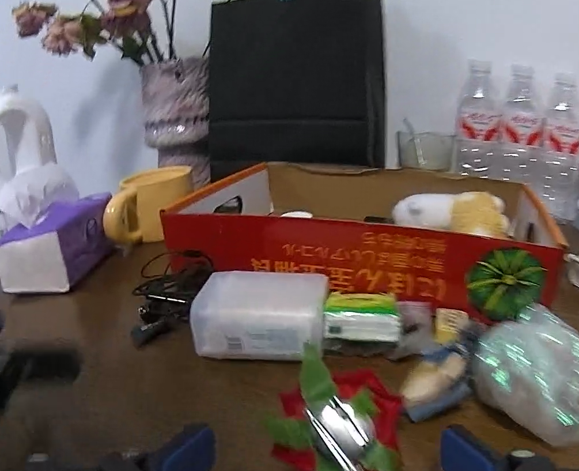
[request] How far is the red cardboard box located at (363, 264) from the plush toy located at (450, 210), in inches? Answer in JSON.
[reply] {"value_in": 6.9}
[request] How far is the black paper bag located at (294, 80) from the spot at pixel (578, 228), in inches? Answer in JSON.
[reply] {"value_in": 17.9}
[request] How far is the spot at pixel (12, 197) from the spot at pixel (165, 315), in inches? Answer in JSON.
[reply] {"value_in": 9.1}
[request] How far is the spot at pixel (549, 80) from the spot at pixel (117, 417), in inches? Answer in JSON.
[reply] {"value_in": 26.0}
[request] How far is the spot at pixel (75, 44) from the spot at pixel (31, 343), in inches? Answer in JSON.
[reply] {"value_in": 19.9}
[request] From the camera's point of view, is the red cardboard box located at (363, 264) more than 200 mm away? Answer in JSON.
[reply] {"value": true}
